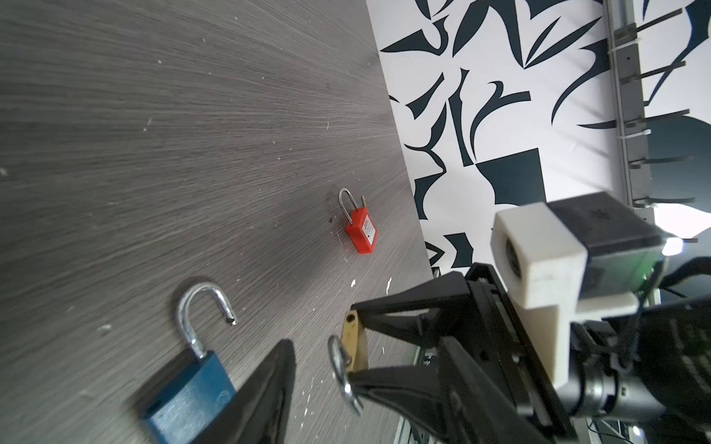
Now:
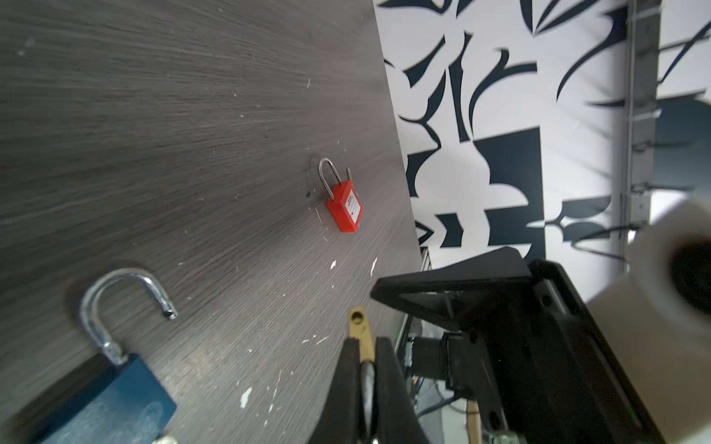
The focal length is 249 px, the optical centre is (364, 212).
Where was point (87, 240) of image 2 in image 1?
[180, 261]
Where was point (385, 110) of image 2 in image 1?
[392, 141]
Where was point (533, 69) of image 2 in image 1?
[527, 98]
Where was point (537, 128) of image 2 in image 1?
[535, 150]
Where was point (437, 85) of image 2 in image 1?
[439, 116]
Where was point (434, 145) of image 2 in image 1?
[440, 170]
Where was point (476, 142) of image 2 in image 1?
[478, 165]
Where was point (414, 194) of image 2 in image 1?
[423, 217]
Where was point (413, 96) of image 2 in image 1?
[417, 126]
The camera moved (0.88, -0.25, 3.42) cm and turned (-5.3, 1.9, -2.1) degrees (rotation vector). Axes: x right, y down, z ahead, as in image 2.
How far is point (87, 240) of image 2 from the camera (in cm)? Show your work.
In image 1: (180, 261)
Lens distortion: small
With the camera's turn undone = (180, 261) rotated by (5.3, -1.9, 2.1) degrees = (168, 231)
Parallax in x = 168 - 87 = 81 px
Pixels from centre = 168 - 364 = -196 px
Depth = (focal length × move right - pixels from centre × move ahead) / parallax = (249 × 0.88 - (-196) × 3.42) / 81 = (219.12 - (-670.32)) / 81 = 889.44 / 81 = 11.0 cm
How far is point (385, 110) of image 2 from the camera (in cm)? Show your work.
In image 1: (392, 141)
Lens distortion: small
With the camera's turn undone = (392, 141) rotated by (5.3, -1.9, 2.1) degrees = (387, 117)
Parallax in y = 117 - 110 = 7 px, too small to triangulate
Depth by eye ≈ 52.1 cm
